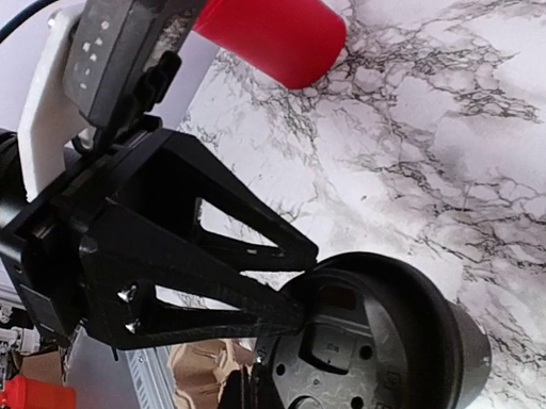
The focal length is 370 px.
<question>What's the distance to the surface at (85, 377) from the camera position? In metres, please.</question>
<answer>About 0.653 m.</answer>
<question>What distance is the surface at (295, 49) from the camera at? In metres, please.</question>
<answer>About 0.340 m.</answer>
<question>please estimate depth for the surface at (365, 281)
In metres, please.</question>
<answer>About 0.119 m.</answer>
